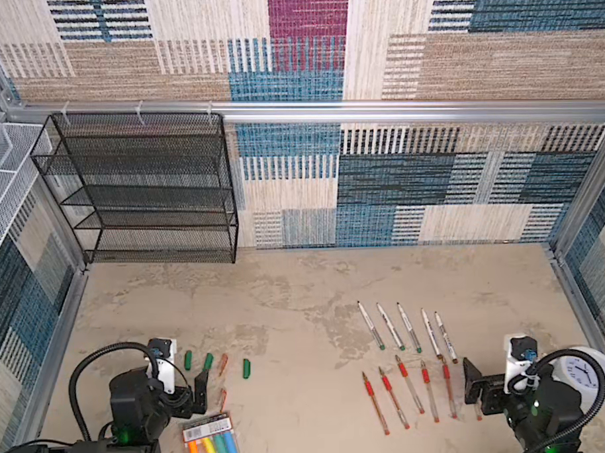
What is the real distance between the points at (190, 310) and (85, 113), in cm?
44.3
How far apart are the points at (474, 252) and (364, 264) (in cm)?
27.2
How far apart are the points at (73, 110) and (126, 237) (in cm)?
34.4
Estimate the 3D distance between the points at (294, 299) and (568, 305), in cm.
61.3
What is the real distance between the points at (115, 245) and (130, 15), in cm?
55.5
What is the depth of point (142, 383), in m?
0.743
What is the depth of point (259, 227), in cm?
120.8
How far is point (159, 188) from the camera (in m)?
1.115
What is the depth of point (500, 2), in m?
0.825
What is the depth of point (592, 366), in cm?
66.7
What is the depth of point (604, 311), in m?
1.101
